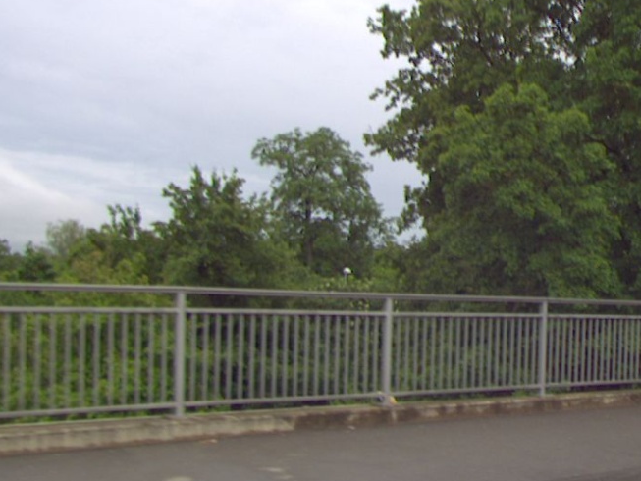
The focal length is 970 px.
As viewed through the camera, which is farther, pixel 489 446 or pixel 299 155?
pixel 299 155

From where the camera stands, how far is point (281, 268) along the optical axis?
4651 centimetres

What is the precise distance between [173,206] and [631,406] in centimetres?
2855

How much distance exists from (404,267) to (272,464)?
14.6 meters

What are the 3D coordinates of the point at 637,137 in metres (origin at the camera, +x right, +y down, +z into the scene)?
(5.73, -1.81, 17.14)

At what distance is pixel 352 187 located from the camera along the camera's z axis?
71.0 metres

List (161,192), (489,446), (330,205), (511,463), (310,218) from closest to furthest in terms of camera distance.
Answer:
(511,463)
(489,446)
(161,192)
(330,205)
(310,218)

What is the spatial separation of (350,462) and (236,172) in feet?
110

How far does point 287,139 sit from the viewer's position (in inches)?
2925

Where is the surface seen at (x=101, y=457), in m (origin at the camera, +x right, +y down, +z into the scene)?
(-1.69, 1.65, 7.89)

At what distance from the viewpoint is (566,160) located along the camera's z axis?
1564cm

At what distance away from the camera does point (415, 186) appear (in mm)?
23332

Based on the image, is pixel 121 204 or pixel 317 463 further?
pixel 121 204

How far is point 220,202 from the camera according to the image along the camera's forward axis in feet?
120

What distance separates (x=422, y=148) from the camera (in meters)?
20.2

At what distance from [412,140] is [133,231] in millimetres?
18716

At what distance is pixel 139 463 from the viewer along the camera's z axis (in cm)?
768

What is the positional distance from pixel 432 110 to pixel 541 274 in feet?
20.8

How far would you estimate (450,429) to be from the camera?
9.60m

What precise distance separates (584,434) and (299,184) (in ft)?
206

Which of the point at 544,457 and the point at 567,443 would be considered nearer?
the point at 544,457

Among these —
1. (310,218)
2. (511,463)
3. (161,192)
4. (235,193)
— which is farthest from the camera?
(310,218)

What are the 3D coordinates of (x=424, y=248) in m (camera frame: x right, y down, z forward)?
(2.32, 0.18, 21.42)
